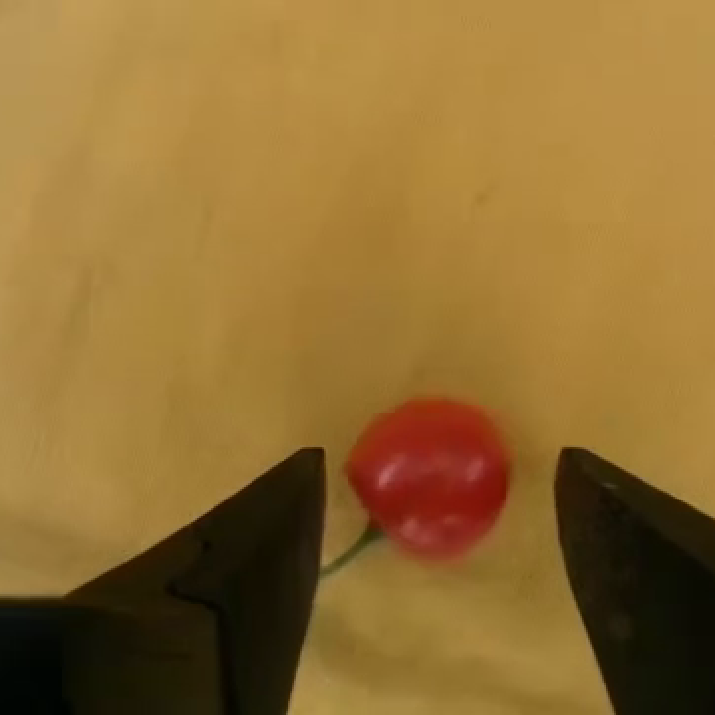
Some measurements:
**Question:** open gripper how much for the red tomato (mm)?
**Answer:** about 24 millimeters

